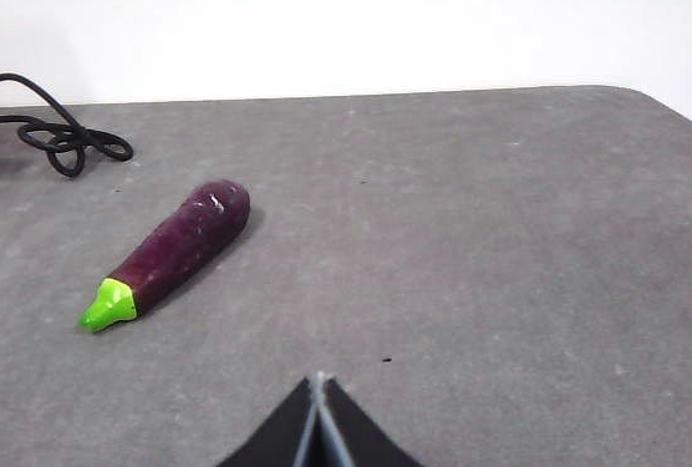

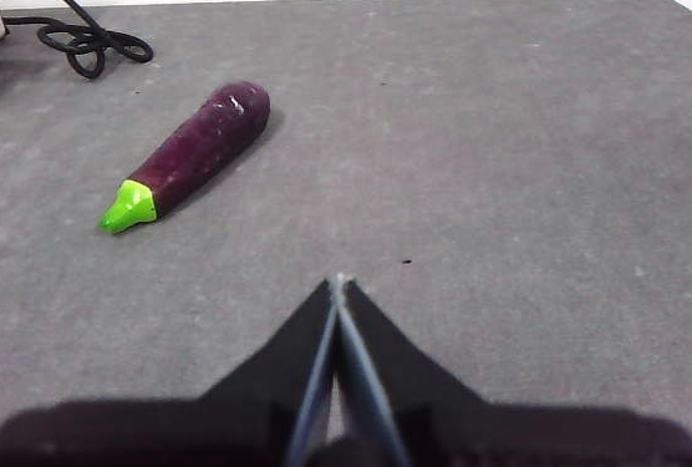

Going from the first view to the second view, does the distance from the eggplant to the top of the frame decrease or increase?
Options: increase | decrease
decrease
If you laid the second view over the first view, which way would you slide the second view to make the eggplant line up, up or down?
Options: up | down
down
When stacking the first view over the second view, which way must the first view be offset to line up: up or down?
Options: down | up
up
